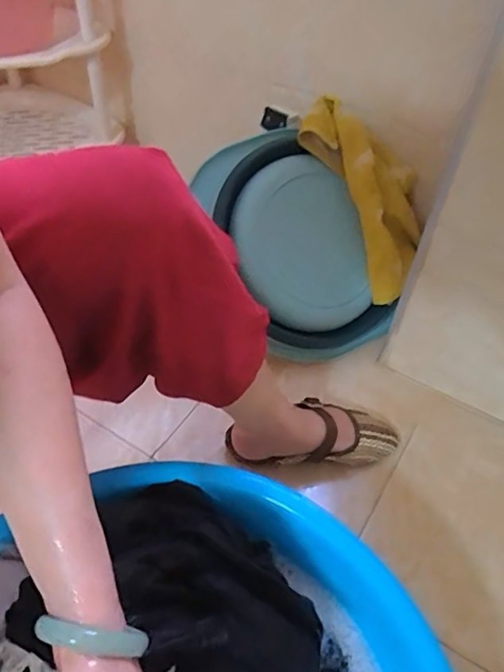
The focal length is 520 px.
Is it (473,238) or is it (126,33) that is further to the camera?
(126,33)

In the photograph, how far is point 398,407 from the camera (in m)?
0.814

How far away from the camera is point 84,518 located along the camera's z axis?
12.82 inches

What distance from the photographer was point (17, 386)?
323 millimetres

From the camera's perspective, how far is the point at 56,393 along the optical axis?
0.338 meters

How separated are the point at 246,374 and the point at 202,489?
130mm

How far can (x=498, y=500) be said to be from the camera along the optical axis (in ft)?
2.396

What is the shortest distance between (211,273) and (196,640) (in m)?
0.294

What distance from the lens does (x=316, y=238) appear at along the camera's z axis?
851 millimetres

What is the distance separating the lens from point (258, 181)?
85.8 centimetres

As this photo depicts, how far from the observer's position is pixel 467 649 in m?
0.602

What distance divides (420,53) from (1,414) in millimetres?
663

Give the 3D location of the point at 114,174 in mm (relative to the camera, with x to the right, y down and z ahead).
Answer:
(-98, -115, 371)

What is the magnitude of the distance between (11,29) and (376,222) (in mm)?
804

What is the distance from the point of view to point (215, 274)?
1.366 ft

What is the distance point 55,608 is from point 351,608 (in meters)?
0.313

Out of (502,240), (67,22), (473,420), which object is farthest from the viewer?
(67,22)

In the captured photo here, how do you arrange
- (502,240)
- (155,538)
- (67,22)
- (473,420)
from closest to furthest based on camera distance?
1. (155,538)
2. (502,240)
3. (473,420)
4. (67,22)

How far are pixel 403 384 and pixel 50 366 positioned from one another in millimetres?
641

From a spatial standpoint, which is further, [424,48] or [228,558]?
[424,48]

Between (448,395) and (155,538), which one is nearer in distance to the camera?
(155,538)

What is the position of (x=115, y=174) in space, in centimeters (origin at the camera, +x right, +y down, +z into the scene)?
(-9.7, -11.5, 37.1)

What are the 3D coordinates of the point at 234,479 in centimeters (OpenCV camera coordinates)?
(-1.8, 15.0, 54.3)
